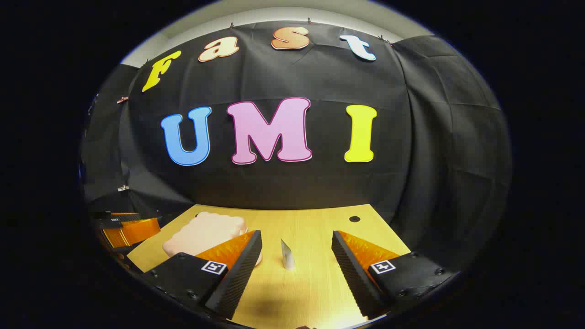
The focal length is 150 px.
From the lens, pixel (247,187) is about 701mm away.
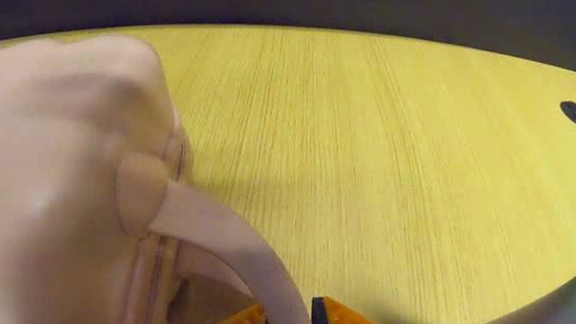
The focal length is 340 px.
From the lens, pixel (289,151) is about 284mm away.
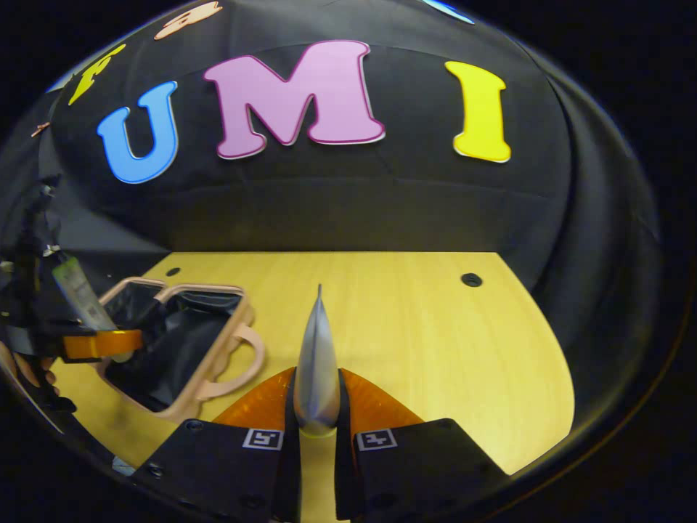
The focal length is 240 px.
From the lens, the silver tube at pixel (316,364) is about 100mm away.
